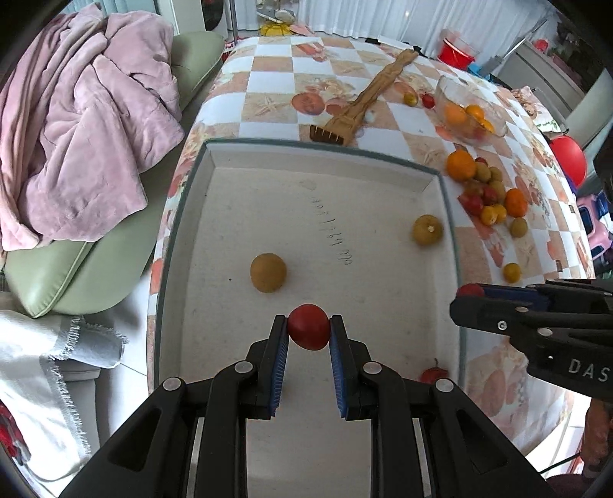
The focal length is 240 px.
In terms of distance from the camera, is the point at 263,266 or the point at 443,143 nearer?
the point at 263,266

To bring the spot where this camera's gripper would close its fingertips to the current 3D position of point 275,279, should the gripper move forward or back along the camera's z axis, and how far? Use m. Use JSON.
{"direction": "forward", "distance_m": 0.019}

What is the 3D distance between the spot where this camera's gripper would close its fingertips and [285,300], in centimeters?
3.9

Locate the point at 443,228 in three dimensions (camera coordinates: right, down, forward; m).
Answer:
(0.115, -0.028, 0.177)

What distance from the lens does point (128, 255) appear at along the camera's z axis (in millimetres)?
499

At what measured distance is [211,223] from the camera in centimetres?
17.6

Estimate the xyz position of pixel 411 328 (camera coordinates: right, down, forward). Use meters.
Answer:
(0.081, 0.053, 0.169)

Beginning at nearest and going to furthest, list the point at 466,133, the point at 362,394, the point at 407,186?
the point at 362,394, the point at 407,186, the point at 466,133

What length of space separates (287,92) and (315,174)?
15.2cm

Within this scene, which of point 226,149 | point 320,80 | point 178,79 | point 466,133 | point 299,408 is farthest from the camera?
point 178,79

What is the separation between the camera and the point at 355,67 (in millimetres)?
289

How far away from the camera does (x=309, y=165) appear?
0.19 metres

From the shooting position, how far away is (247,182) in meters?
0.19

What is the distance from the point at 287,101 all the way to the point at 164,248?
220mm

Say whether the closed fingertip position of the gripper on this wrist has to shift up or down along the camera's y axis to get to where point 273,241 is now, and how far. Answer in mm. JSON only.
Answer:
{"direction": "up", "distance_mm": 50}

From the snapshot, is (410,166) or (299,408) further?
(410,166)

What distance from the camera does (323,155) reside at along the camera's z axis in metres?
0.18

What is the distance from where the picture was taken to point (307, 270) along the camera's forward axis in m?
0.17

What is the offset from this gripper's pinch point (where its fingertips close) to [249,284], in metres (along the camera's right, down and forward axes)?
(-0.042, -0.018, 0.035)

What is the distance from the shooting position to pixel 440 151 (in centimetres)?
24.0

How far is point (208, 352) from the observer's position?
0.485 feet

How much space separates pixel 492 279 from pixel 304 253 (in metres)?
0.20

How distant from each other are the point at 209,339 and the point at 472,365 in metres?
0.23

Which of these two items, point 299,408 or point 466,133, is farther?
point 466,133

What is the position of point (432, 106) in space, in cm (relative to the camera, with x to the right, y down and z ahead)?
(18.7, -23.5, 26.4)

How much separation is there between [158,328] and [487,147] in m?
0.46

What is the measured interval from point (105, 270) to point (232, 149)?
0.52m
